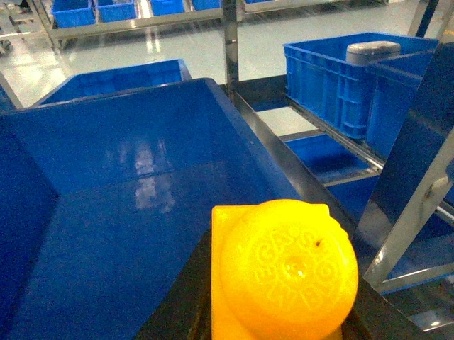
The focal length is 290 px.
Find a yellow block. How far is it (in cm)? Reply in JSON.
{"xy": [284, 265], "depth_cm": 5.9}
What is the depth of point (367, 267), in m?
0.317
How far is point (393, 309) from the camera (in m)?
0.066
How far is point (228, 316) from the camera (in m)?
0.067
